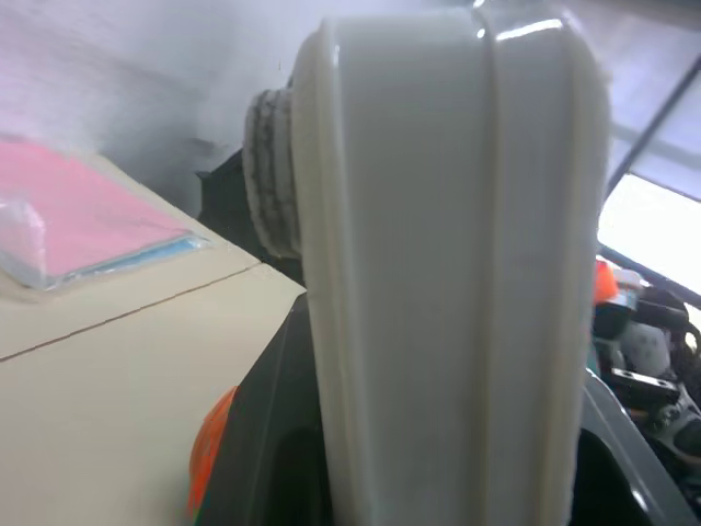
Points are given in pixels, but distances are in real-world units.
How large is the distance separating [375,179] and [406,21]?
2.3 cm

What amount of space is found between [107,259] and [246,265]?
8.53 inches

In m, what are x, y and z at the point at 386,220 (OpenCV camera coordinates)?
(0.005, -0.006, 0.060)

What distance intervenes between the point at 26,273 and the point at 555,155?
500 mm

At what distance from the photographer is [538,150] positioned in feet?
0.19

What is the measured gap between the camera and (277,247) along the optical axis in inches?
2.63

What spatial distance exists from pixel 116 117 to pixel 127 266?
47.2cm

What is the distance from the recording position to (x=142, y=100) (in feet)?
2.79

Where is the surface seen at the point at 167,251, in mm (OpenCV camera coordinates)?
(-247, -18, 580)

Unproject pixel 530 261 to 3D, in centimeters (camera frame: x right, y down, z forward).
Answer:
(2.6, -0.1, 6.2)

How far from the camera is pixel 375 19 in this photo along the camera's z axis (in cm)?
6.1

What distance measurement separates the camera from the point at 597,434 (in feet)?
0.22

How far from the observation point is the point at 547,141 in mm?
58

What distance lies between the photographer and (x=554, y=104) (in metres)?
0.06

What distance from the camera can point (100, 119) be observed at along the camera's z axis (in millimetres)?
808

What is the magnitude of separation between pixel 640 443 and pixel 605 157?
0.04m

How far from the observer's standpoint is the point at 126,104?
832 millimetres
